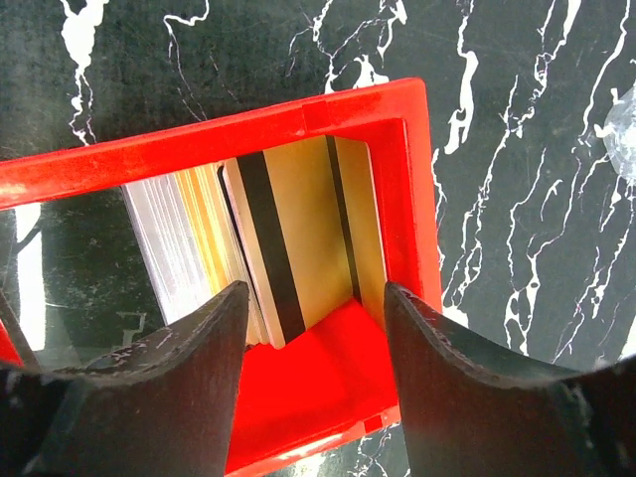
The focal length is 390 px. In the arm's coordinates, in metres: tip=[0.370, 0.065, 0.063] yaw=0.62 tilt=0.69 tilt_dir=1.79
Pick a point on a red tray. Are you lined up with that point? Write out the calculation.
Red tray: pixel (319, 393)
Going straight down, the gripper lands at: (299, 272)
Gap right in the image: about 0.000 m
Gap up in the image: about -0.040 m
Image right, in the arm's axes = (cos(yaw), sin(yaw)) = (cos(0.62), sin(0.62)) = (0.814, 0.581)
Image up, in the arm's axes = (-sin(yaw), cos(yaw)) = (-0.581, 0.814)
Move = gap right * image right + gap up * image up = 0.000 * (0.814, 0.581) + (-0.040) * (-0.581, 0.814) = (0.023, -0.033) m
New position = tip + move = (0.370, 0.065) + (0.023, -0.033) = (0.393, 0.032) m
Distance to move = sqrt(0.023^2 + (-0.033)^2) = 0.040 m
Lined up (within 0.02 m)? 0.040 >= 0.02, so no
